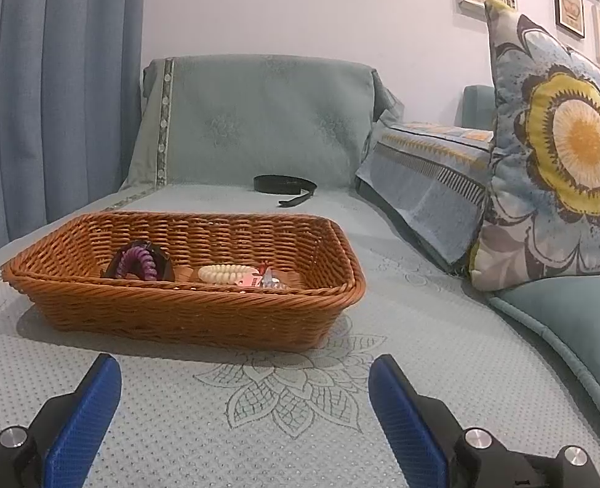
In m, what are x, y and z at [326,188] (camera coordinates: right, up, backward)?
(0.084, 0.173, -1.183)

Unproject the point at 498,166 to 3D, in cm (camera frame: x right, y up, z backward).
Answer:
(24.6, 9.6, -41.4)

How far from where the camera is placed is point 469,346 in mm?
328

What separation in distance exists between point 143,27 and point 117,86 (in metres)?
0.324

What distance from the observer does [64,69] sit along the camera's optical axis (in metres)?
0.736

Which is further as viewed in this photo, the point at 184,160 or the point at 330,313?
the point at 184,160

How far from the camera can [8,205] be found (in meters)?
0.648

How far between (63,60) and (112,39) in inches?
13.98

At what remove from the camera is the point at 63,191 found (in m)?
0.820

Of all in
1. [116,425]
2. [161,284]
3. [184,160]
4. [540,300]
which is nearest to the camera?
[116,425]

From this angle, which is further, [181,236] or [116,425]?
[181,236]

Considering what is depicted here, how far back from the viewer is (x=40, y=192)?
2.378 ft

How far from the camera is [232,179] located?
118.1cm

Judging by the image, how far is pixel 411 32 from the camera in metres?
1.281

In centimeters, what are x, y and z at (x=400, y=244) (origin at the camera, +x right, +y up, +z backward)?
(18.0, 0.1, -65.9)

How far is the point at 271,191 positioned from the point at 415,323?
2.546 feet

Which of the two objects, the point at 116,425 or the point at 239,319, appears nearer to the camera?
the point at 116,425

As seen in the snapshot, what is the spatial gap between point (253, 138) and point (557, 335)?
1.046 meters

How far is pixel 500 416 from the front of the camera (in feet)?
0.763

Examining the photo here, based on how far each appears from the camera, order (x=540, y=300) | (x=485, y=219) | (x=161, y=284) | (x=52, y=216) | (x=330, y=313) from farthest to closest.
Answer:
1. (x=52, y=216)
2. (x=485, y=219)
3. (x=540, y=300)
4. (x=330, y=313)
5. (x=161, y=284)

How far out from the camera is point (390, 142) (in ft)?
3.429

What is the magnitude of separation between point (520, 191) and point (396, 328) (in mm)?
227

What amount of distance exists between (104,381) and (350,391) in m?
0.193
